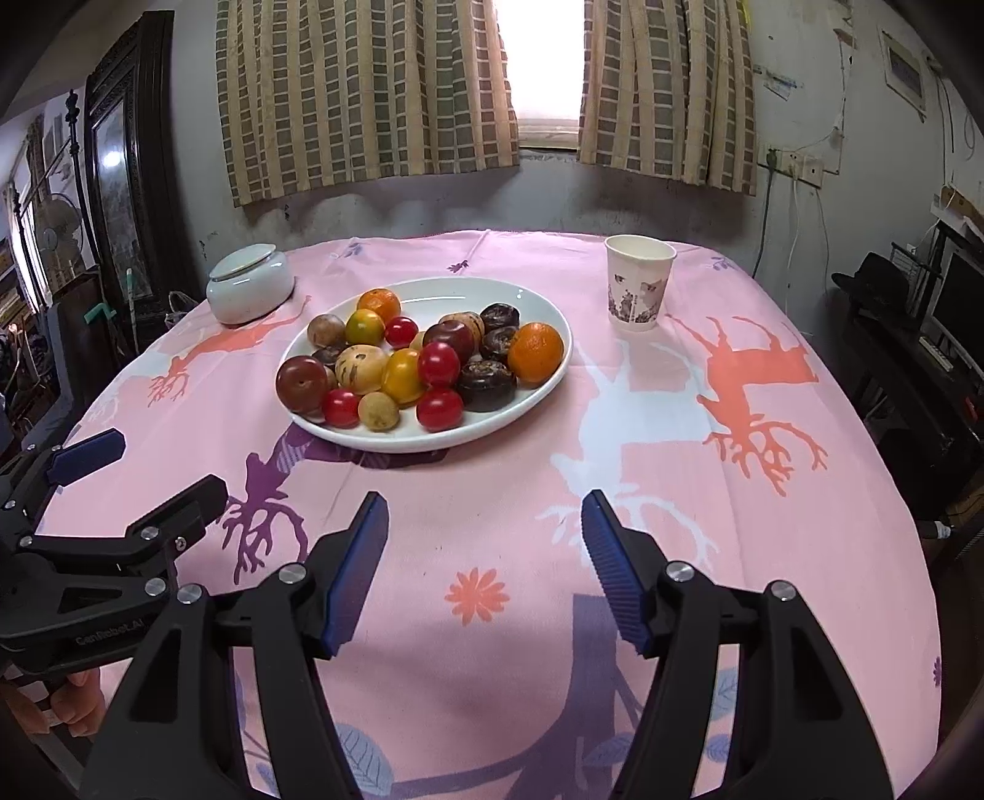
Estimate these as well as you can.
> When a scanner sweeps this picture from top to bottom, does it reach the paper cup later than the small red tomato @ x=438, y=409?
No.
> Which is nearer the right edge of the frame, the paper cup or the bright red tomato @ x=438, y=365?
The paper cup.
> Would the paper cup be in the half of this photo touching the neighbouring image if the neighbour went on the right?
Yes.
